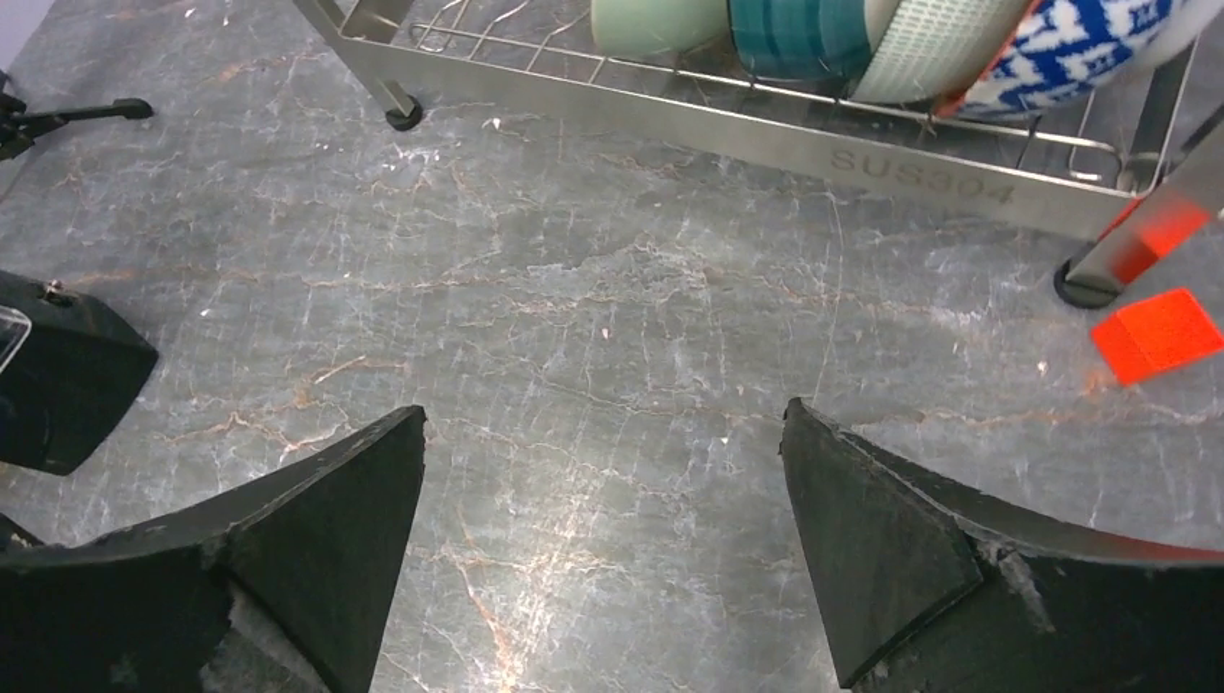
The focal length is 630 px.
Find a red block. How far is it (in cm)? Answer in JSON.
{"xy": [1158, 335], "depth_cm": 22.6}
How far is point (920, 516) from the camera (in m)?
0.084
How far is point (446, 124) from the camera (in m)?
0.388
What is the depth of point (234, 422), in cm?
36.0
